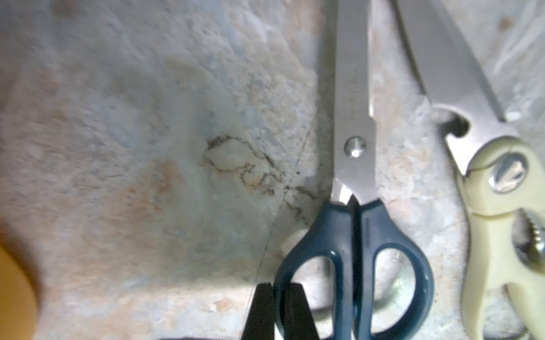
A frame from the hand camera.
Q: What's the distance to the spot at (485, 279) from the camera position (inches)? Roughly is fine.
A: About 4 inches.
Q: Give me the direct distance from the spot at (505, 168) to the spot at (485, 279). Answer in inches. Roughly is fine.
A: About 2 inches.
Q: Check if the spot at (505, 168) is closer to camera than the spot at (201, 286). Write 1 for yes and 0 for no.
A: 1
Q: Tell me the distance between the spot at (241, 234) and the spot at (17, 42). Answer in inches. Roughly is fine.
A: About 4 inches.
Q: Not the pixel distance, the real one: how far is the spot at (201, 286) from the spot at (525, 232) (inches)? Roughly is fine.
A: About 6 inches.
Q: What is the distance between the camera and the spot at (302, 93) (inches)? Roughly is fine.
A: About 3 inches.
